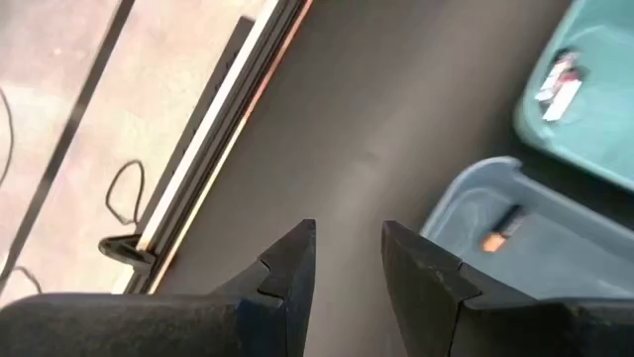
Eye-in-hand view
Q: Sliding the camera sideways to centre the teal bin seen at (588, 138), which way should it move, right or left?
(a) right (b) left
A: a
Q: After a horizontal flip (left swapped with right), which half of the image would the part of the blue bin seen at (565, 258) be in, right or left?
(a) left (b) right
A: a
